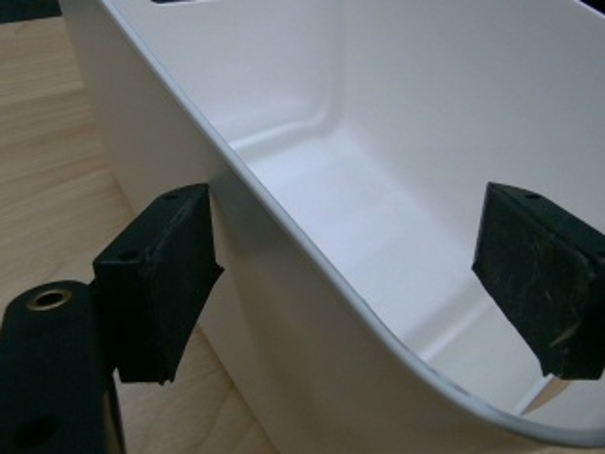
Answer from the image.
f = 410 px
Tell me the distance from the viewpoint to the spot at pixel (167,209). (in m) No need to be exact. 0.09 m
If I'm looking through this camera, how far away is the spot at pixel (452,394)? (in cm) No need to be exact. 6 cm
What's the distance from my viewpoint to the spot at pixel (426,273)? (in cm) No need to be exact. 23 cm
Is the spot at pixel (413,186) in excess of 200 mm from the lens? yes
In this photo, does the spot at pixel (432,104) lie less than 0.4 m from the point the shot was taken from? yes
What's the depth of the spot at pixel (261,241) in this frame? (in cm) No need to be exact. 9 cm
